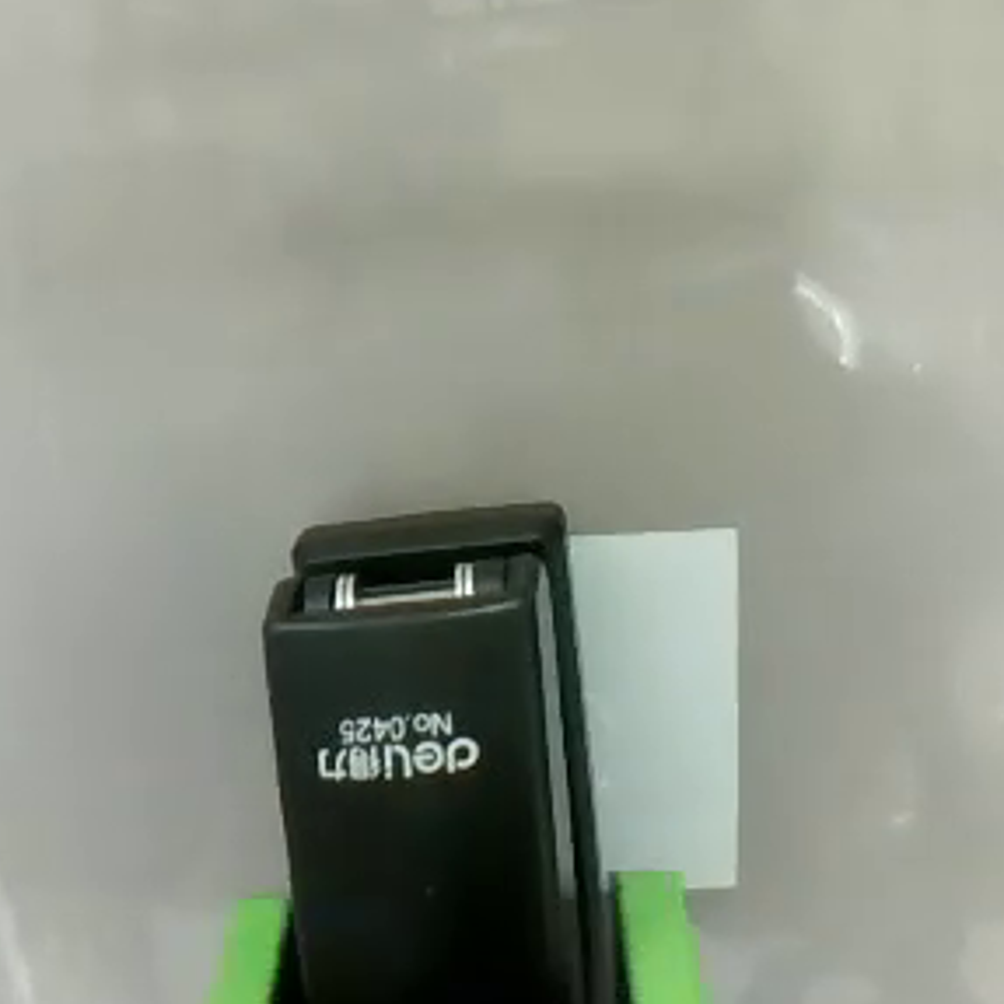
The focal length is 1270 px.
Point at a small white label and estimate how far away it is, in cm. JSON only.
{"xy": [379, 746], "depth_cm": 12.4}
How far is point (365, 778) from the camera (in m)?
0.125
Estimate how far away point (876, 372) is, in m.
0.141
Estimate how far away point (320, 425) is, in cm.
15.6
